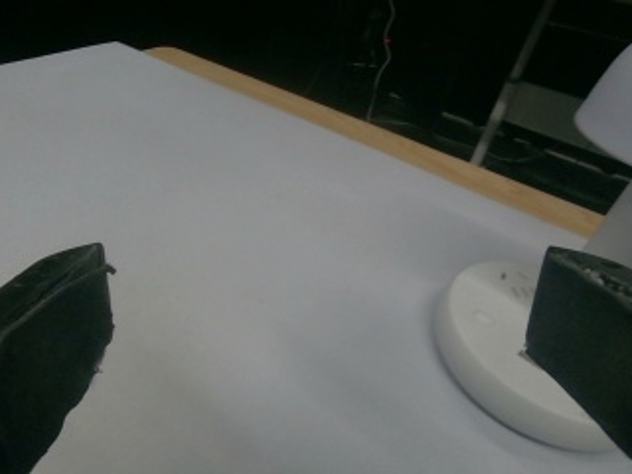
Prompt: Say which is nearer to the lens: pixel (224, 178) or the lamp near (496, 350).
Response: The lamp near (496, 350)

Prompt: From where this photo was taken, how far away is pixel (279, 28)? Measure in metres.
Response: 1.734 m

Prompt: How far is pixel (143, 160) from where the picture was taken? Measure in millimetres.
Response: 374 mm

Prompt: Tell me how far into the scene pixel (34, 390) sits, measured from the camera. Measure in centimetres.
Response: 5.9 cm

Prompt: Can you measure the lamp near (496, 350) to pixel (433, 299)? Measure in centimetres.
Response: 6.9 cm

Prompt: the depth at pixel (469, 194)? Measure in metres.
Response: 0.423 m

